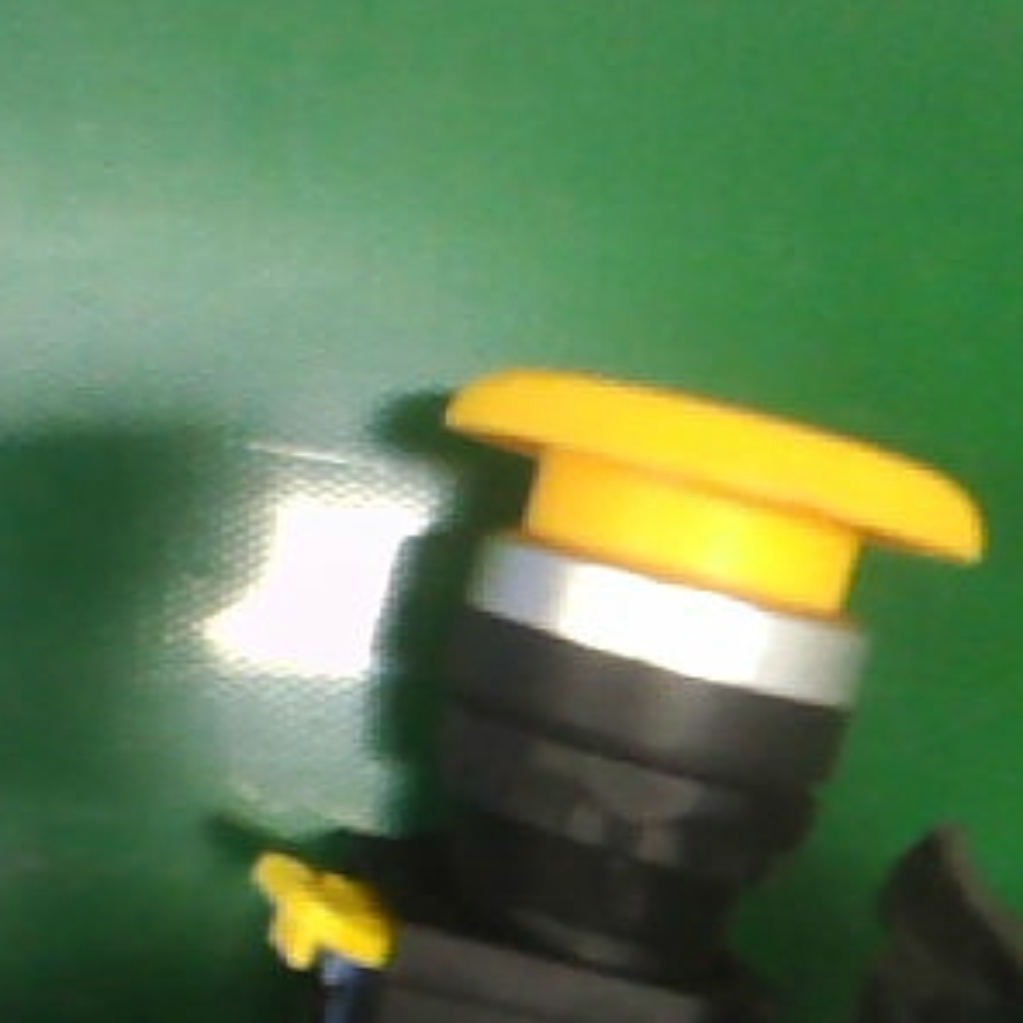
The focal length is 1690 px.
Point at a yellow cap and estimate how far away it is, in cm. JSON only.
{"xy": [668, 485], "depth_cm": 11.7}
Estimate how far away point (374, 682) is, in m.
0.14
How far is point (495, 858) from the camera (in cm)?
12.1
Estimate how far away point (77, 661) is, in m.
0.14
